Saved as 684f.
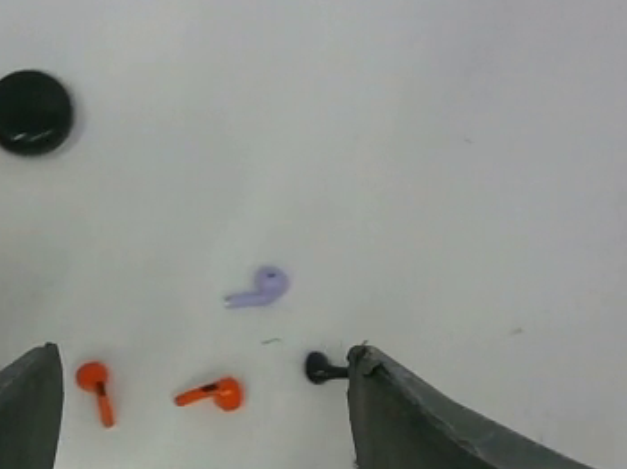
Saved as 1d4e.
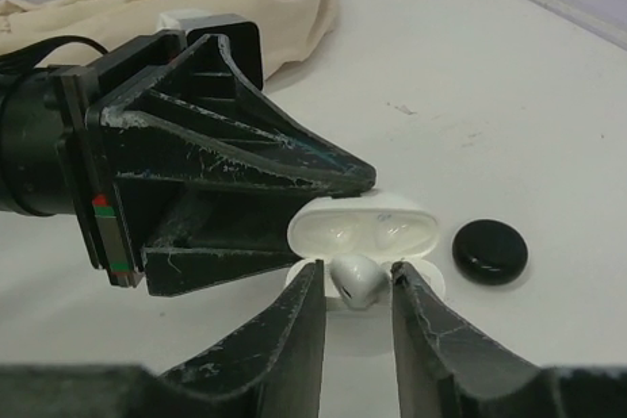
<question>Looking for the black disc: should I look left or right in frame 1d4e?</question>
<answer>right</answer>
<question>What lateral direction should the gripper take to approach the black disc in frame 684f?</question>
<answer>left</answer>
